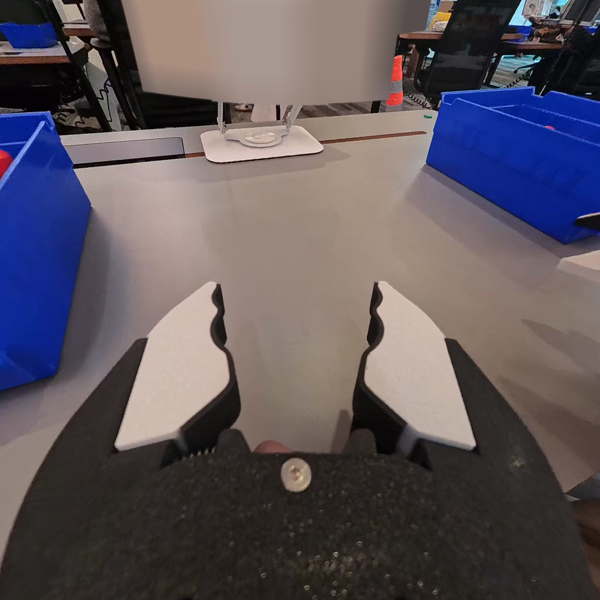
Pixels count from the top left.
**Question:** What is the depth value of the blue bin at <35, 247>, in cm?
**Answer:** 19.6 cm.

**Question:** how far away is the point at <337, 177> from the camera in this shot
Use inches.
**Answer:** 16.6 in.

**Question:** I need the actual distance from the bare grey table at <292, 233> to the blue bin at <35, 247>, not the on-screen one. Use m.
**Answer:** 0.234 m.

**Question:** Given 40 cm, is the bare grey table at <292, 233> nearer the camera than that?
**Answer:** Yes.

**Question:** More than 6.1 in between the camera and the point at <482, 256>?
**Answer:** Yes.

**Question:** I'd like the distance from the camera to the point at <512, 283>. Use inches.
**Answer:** 10.6 in.

